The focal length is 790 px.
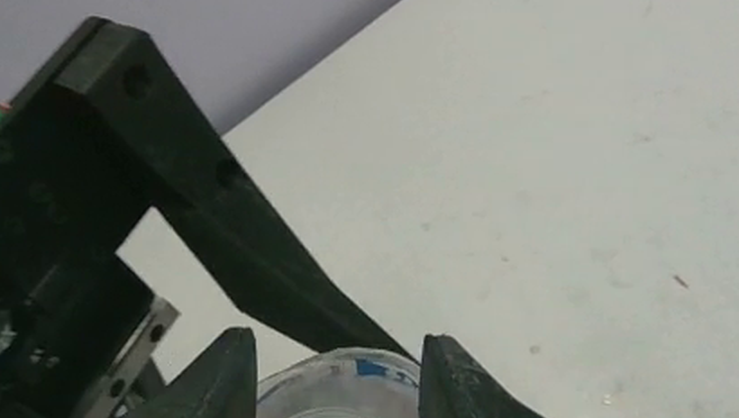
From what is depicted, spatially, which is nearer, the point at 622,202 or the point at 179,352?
the point at 622,202

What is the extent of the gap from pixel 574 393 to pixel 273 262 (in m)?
0.38

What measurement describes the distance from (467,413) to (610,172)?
0.54m

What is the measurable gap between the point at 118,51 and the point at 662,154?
507 mm

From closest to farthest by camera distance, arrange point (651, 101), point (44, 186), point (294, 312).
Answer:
point (44, 186) < point (294, 312) < point (651, 101)

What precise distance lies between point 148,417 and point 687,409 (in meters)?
0.47

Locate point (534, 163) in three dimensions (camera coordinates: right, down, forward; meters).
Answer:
(0.131, -0.036, 0.630)

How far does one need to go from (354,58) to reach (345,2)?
55 mm

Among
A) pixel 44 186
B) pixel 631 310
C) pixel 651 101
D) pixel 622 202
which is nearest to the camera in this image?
pixel 44 186

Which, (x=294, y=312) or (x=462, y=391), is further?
(x=294, y=312)

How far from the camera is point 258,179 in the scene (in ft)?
2.33

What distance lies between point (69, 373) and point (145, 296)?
32 millimetres

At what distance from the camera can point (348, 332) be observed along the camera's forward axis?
198 millimetres

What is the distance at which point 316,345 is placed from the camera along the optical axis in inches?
8.39

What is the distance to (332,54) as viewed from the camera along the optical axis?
0.77 meters

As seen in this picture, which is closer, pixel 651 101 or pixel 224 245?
pixel 224 245

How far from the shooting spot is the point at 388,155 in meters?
0.68

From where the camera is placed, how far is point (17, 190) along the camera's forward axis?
0.17 m

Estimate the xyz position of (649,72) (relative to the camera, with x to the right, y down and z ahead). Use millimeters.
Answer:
(226, -109, 640)

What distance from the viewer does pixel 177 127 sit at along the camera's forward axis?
18.4 cm

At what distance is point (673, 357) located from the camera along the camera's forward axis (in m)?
0.51

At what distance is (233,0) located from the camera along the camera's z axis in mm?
688

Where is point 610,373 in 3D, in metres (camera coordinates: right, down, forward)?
(0.161, 0.111, 0.522)
